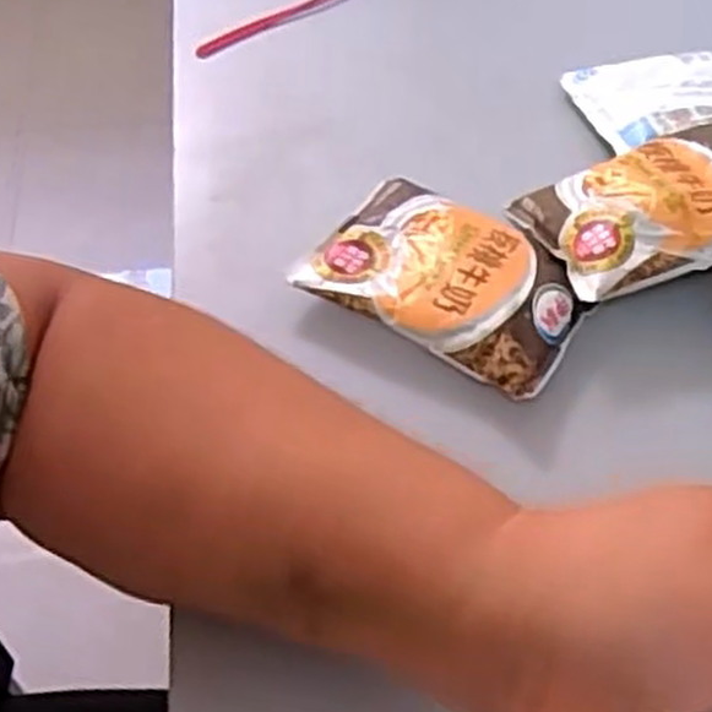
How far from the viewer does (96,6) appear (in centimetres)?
194.0

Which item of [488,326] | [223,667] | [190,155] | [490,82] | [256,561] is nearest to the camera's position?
[256,561]

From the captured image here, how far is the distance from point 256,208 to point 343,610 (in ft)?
0.847

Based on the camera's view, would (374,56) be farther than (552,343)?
Yes

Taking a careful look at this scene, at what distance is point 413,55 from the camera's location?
0.608m

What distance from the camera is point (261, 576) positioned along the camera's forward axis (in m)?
0.305

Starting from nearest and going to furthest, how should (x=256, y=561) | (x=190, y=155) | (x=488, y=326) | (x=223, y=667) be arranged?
(x=256, y=561) < (x=223, y=667) < (x=488, y=326) < (x=190, y=155)

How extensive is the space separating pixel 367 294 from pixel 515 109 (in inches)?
7.88

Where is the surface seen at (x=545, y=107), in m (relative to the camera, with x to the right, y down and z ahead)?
(0.115, -0.151, 0.570)

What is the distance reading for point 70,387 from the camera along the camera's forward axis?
32.7cm

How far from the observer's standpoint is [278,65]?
59.9 centimetres

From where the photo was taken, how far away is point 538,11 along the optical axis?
2.088ft

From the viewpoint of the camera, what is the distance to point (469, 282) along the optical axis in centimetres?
43.2

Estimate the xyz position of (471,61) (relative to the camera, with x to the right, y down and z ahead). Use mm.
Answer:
(74, -190, 604)

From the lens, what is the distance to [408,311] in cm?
42.5

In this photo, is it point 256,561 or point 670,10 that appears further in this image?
point 670,10

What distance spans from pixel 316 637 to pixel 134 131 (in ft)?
5.684

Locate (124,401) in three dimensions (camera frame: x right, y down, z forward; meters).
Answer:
(-0.076, 0.014, 0.323)

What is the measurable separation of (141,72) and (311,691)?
5.998 ft

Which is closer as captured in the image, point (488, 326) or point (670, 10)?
point (488, 326)

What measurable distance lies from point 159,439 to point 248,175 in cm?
23.7

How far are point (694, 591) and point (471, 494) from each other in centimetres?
6.7

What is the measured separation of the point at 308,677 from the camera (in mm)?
350
